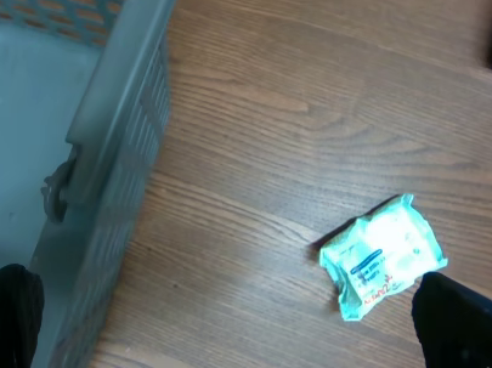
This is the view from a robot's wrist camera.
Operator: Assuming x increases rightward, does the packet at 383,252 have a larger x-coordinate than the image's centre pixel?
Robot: Yes.
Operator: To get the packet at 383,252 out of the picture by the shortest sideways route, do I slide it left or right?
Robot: Right.
